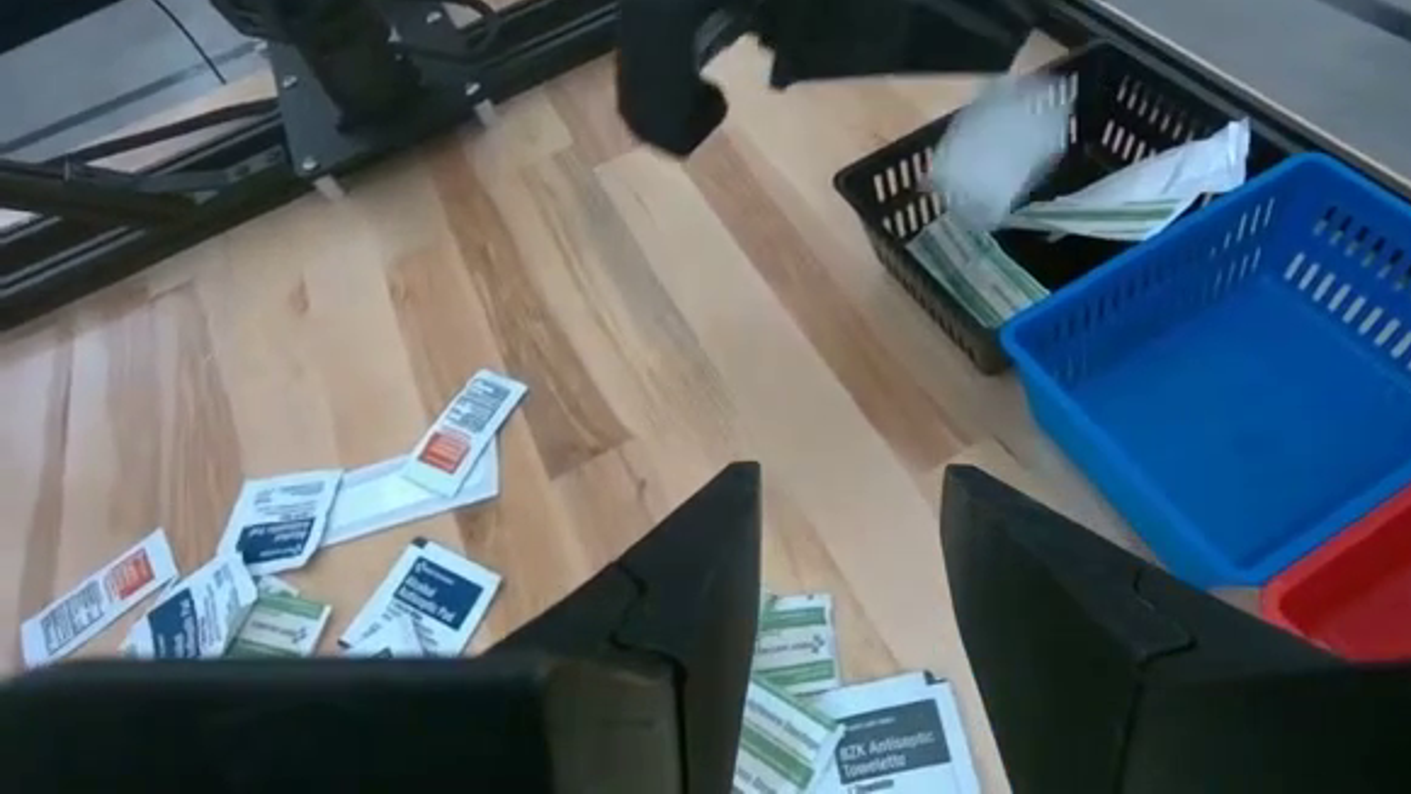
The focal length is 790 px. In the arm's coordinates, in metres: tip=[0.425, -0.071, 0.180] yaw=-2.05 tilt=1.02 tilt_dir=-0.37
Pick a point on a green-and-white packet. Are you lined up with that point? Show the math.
Green-and-white packet: pixel (795, 632)
Going straight down, the gripper lands at: (914, 755)
Offset right in the picture ≈ -0.039 m
Offset up in the picture ≈ 0.043 m
Picture right, in the arm's axes = (cos(yaw), sin(yaw)) = (cos(-2.05), sin(-2.05)) = (-0.461, -0.887)
Picture up, in the arm's axes = (-sin(yaw), cos(yaw)) = (0.887, -0.461)
Move = offset right × picture right + offset up × picture up = -0.039 × (-0.461, -0.887) + 0.043 × (0.887, -0.461) = (0.056, 0.015) m
Goal = tip + move = (0.425, -0.071) + (0.056, 0.015) = (0.481, -0.056) m
Distance to move = √(0.056² + 0.015²) = 0.058 m
Lined up (within 0.02 m)? 0.058 ≥ 0.02, so no
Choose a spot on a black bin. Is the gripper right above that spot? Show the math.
Black bin: pixel (1142, 112)
Going straight down, the gripper lands at: (914, 755)
Offset right in the picture ≈ 0.133 m
Offset up in the picture ≈ 0.260 m
Picture right, in the arm's axes = (cos(yaw), sin(yaw)) = (cos(-2.05), sin(-2.05)) = (-0.461, -0.887)
Picture up, in the arm's axes = (-sin(yaw), cos(yaw)) = (0.887, -0.461)
Move = offset right × picture right + offset up × picture up = 0.133 × (-0.461, -0.887) + 0.260 × (0.887, -0.461) = (0.169, -0.238) m
Goal = tip + move = (0.425, -0.071) + (0.169, -0.238) = (0.594, -0.309) m
Distance to move = √(0.169² + (-0.238)²) = 0.292 m
Lined up (within 0.02 m)? 0.292 ≥ 0.02, so no
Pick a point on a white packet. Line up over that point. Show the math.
White packet: pixel (440, 464)
Going straight down, the gripper lands at: (914, 755)
Offset right in the picture ≈ -0.201 m
Offset up in the picture ≈ 0.125 m
Picture right, in the arm's axes = (cos(yaw), sin(yaw)) = (cos(-2.05), sin(-2.05)) = (-0.461, -0.887)
Picture up, in the arm's axes = (-sin(yaw), cos(yaw)) = (0.887, -0.461)
Move = offset right × picture right + offset up × picture up = -0.201 × (-0.461, -0.887) + 0.125 × (0.887, -0.461) = (0.204, 0.121) m
Goal = tip + move = (0.425, -0.071) + (0.204, 0.121) = (0.629, 0.050) m
Distance to move = √(0.204² + 0.121²) = 0.237 m
Lined up already (within 0.02 m)? 0.237 ≥ 0.02, so no
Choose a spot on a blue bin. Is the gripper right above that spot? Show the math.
Blue bin: pixel (1293, 353)
Going straight down, the gripper lands at: (914, 755)
Offset right in the picture ≈ 0.166 m
Offset up in the picture ≈ 0.140 m
Picture right, in the arm's axes = (cos(yaw), sin(yaw)) = (cos(-2.05), sin(-2.05)) = (-0.461, -0.887)
Picture up, in the arm's axes = (-sin(yaw), cos(yaw)) = (0.887, -0.461)
Move = offset right × picture right + offset up × picture up = 0.166 × (-0.461, -0.887) + 0.140 × (0.887, -0.461) = (0.048, -0.212) m
Goal = tip + move = (0.425, -0.071) + (0.048, -0.212) = (0.473, -0.283) m
Distance to move = √(0.048² + (-0.212)²) = 0.217 m
Lined up (within 0.02 m)? 0.217 ≥ 0.02, so no
